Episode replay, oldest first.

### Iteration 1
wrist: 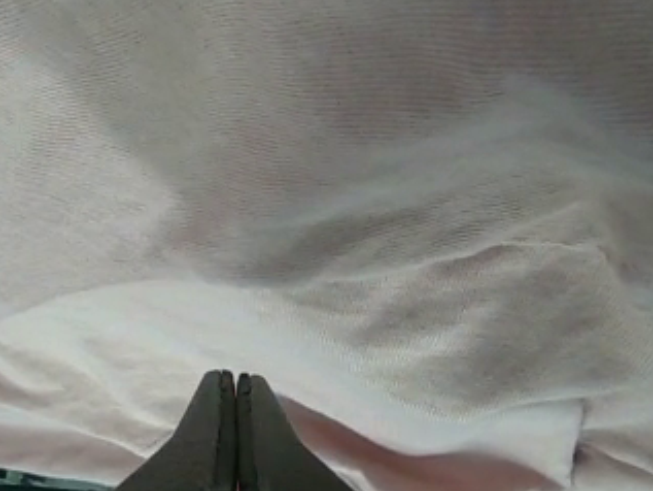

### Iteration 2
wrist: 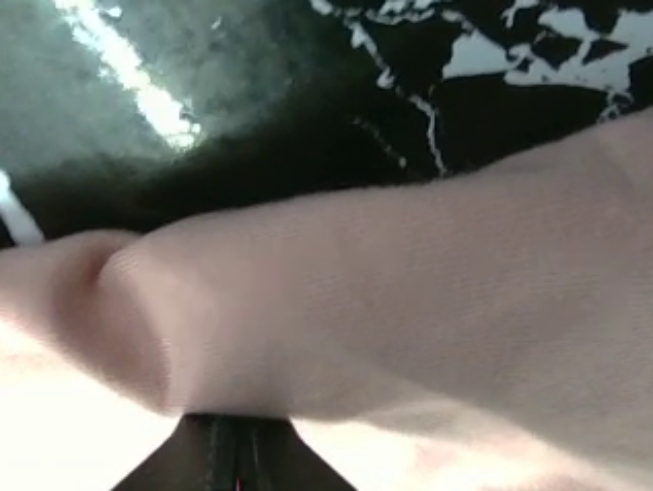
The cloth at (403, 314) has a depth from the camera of 9.9 centimetres.
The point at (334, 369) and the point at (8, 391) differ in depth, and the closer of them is the point at (334, 369).
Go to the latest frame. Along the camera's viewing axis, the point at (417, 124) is 10.1 centimetres out.
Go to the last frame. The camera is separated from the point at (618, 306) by 9.1 centimetres.
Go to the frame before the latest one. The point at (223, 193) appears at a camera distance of 12.5 centimetres.
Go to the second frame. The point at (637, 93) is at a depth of 9.2 centimetres.
